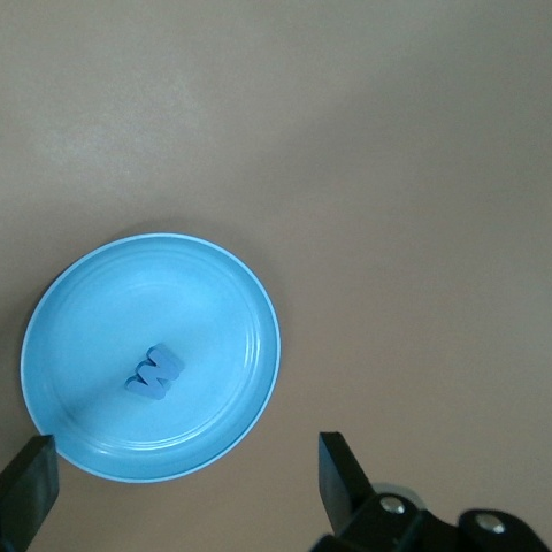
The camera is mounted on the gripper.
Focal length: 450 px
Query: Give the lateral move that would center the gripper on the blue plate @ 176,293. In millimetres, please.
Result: left: 21 mm
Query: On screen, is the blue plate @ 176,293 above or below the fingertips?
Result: above
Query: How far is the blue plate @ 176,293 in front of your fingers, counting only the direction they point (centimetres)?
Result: roughly 19.5 cm
